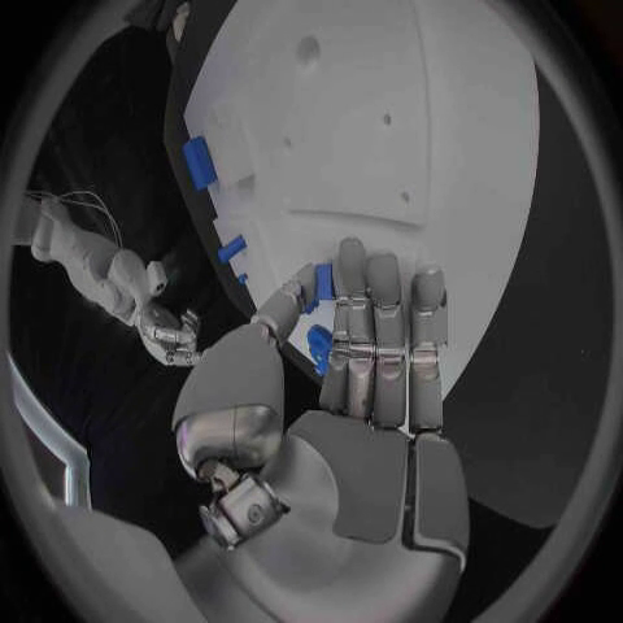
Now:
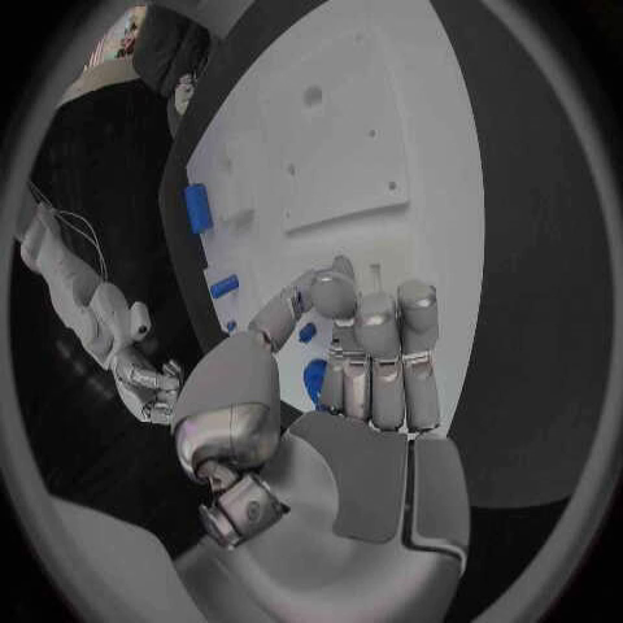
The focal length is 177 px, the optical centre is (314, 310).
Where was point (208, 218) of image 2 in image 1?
[211, 173]
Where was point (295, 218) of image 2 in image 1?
[295, 199]
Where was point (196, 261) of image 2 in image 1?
[206, 209]
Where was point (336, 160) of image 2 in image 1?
[340, 144]
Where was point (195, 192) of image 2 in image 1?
[195, 148]
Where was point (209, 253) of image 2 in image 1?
[217, 204]
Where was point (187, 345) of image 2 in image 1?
[206, 277]
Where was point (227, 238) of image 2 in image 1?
[233, 195]
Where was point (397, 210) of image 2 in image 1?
[410, 227]
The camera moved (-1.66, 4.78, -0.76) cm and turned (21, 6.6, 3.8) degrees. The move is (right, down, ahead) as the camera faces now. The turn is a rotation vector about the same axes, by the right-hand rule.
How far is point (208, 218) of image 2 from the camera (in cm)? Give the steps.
In image 1: (211, 173)
Lens distortion: too large to triangulate
Estimated depth ≈ 23.2 cm
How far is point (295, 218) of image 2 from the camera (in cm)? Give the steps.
In image 1: (295, 199)
Lens distortion: too large to triangulate
Estimated depth ≈ 14.9 cm
